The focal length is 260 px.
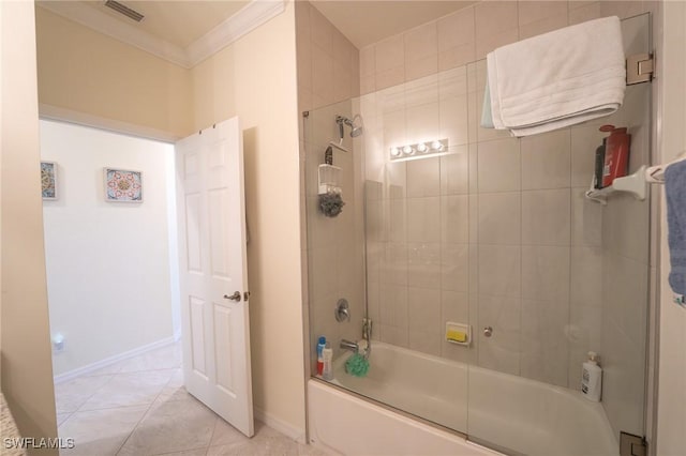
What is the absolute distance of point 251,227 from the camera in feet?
5.70

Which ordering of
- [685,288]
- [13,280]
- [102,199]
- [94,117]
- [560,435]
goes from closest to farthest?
[685,288], [13,280], [560,435], [94,117], [102,199]

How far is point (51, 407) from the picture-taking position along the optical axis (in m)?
0.96

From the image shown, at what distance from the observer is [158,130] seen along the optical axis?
184cm

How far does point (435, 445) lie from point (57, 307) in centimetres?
301

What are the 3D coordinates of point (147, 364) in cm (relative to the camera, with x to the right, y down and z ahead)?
(-186, 130, 251)

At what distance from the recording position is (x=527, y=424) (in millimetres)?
1416

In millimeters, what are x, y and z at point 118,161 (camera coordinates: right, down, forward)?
(-2201, -657, 2588)

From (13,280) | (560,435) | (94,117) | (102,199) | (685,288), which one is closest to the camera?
(685,288)

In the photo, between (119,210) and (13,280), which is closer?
(13,280)

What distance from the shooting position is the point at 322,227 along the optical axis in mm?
1700

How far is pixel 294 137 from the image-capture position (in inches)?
59.9

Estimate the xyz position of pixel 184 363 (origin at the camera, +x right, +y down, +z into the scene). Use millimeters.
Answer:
(-1229, 1054, 2053)

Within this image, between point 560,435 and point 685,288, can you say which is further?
point 560,435

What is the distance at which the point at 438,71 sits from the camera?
176 cm

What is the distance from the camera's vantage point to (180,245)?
6.59ft

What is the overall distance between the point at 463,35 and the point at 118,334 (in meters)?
3.82

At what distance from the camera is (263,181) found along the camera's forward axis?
1666 mm

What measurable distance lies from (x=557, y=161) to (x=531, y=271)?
625 millimetres

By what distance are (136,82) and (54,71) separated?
0.39m

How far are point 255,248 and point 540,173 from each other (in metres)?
1.75

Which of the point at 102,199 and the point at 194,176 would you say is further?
the point at 102,199

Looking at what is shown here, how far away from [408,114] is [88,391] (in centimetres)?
322
